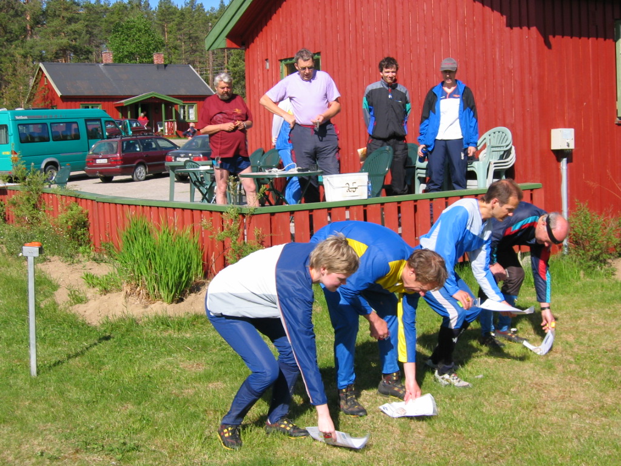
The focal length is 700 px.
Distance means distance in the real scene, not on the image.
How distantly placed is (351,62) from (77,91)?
4133 centimetres

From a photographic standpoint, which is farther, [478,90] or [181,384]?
[478,90]

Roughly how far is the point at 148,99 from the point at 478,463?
4917 centimetres

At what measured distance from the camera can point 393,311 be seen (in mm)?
4977

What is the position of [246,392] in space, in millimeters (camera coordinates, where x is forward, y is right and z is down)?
(4203, -385, 958)

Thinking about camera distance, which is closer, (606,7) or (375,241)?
(375,241)

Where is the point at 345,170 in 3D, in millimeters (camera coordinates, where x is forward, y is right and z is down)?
(11727, 596, -1044)

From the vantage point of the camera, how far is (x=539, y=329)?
6.55 meters

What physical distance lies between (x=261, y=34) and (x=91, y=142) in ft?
47.9

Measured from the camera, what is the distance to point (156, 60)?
58.3 meters

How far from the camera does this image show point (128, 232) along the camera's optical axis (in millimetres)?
7535

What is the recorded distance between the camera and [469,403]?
4.88 meters

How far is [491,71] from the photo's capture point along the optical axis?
941 centimetres

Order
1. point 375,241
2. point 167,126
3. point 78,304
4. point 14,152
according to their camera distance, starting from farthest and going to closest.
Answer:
point 167,126, point 14,152, point 78,304, point 375,241

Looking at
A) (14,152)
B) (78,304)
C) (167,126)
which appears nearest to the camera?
(78,304)

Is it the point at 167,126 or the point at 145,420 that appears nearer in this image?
the point at 145,420

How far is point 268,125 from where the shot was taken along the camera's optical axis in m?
13.1

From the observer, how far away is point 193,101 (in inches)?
2108

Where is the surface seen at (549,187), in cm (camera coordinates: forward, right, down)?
(934, 320, -61)

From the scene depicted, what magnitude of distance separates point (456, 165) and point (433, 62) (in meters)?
2.17

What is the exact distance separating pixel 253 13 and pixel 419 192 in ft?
17.5

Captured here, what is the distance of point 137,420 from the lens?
15.2ft

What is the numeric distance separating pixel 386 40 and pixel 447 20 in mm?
1223
